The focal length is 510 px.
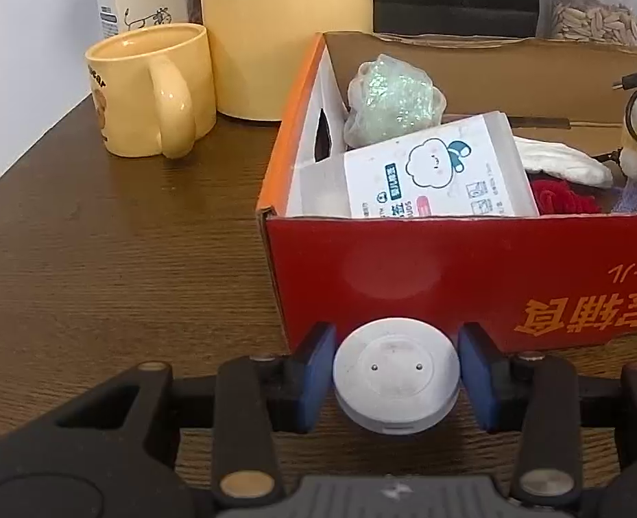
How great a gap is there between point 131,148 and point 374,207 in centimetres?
24.2

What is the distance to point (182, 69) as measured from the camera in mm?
326

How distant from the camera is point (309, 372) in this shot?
4.31 inches

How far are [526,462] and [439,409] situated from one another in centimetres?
5.9

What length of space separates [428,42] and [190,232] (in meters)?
0.204

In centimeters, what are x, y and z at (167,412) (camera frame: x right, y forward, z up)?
(-2.9, 9.2, -2.9)

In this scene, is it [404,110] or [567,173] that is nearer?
[567,173]

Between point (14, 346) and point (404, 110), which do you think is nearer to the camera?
point (14, 346)

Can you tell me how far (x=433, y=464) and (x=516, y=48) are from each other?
28.9 centimetres

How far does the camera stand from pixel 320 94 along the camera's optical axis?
27.3 cm

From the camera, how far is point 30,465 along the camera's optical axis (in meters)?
0.062

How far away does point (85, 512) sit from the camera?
5.5 cm

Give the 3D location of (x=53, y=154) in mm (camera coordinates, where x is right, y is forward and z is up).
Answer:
(-223, 379, 80)

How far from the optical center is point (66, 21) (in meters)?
0.592

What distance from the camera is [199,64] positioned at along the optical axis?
34.3 centimetres

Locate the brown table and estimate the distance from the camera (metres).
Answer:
(60, 286), 0.249 metres

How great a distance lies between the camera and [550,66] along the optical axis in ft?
1.068

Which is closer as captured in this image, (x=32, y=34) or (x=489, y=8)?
(x=489, y=8)
